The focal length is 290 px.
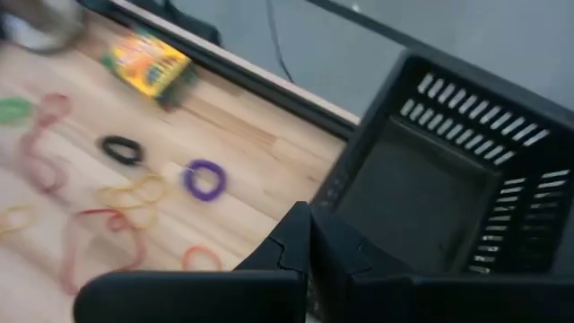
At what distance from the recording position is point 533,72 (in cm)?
138.6

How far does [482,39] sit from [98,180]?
5.802 feet

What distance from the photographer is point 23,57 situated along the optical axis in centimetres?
41.8

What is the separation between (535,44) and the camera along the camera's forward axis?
1442 mm

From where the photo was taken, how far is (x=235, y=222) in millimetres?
342

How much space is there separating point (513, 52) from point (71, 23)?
5.902ft

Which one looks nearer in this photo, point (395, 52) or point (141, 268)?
point (141, 268)

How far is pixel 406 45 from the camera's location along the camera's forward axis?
1.448m

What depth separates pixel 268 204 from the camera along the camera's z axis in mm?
348

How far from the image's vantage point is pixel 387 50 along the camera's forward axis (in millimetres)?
1435

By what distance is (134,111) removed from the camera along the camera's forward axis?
0.389 metres

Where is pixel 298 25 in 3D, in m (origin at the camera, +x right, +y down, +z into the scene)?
(0.071, -0.708, 1.488)

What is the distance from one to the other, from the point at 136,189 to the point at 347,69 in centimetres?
125.1

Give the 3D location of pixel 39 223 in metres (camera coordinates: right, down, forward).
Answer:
(-0.292, 0.072, 0.342)

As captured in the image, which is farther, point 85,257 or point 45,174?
point 45,174

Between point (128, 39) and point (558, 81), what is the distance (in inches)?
71.54

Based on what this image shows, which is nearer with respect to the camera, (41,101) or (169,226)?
(169,226)

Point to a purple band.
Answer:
[204,180]
